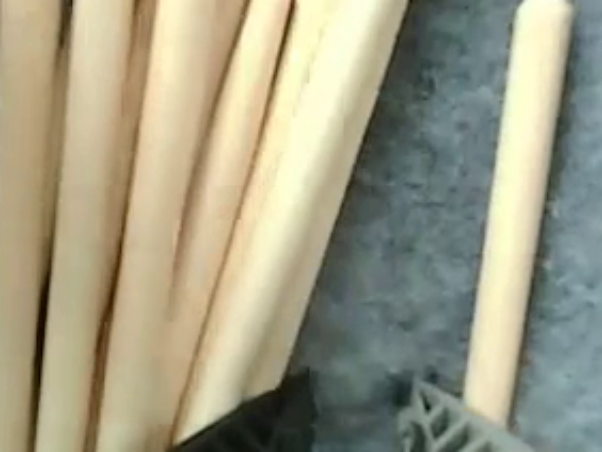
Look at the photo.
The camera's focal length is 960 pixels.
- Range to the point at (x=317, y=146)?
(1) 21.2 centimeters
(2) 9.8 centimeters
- 2
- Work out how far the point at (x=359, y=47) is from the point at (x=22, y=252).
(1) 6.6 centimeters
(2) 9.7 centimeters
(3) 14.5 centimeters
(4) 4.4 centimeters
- 4
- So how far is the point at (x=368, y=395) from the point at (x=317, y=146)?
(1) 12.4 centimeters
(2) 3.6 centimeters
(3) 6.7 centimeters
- 2
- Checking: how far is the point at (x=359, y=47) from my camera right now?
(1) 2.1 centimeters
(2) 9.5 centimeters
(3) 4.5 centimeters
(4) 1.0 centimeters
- 2
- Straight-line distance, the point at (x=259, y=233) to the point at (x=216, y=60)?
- 1.9 centimeters.
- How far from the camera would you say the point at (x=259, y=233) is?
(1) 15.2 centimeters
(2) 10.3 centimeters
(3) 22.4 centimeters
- 2
